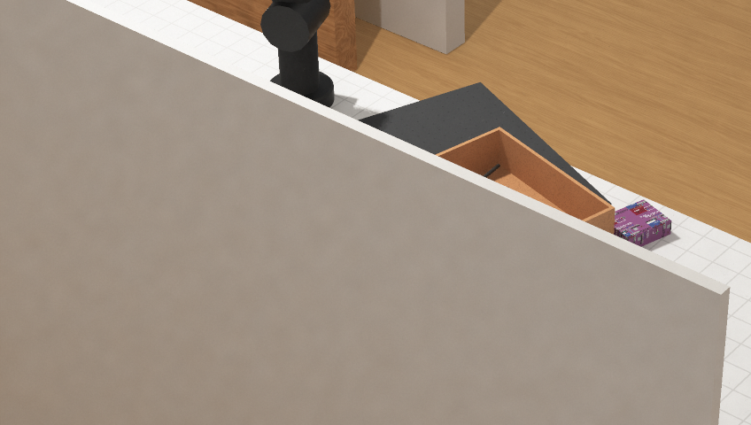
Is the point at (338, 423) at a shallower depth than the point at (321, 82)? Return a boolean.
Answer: true
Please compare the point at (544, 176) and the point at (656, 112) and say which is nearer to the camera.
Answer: the point at (544, 176)
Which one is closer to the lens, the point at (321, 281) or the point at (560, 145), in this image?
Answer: the point at (321, 281)
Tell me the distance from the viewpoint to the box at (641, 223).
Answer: approximately 3.43 m
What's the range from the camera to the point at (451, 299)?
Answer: approximately 2.86 m
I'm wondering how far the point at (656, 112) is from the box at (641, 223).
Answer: approximately 1.85 m
